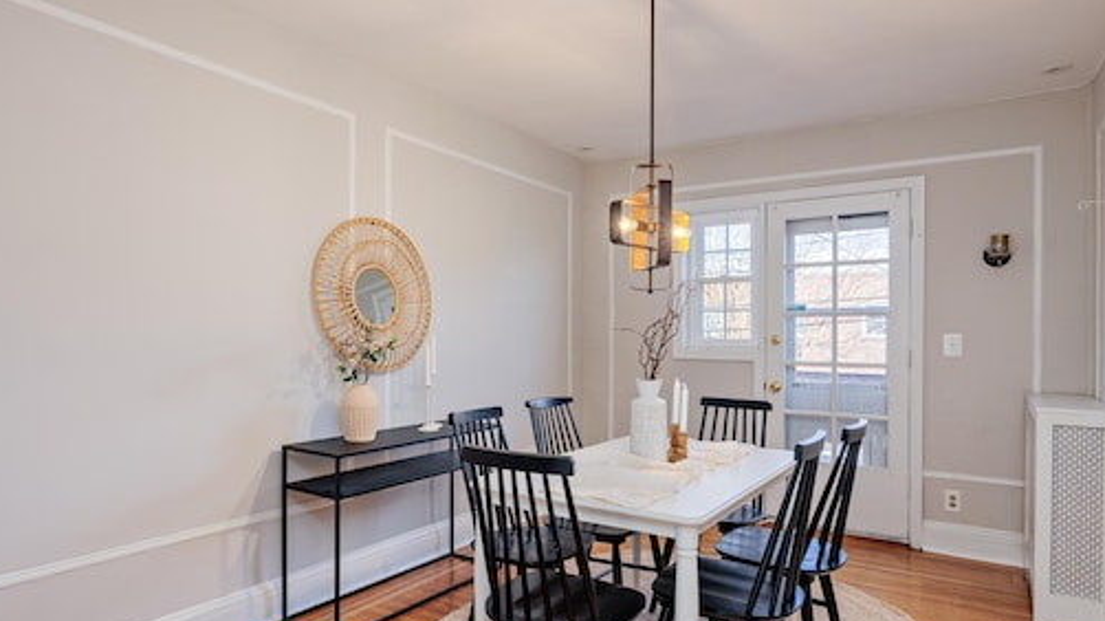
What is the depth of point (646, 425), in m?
2.85
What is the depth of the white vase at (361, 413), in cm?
327.3
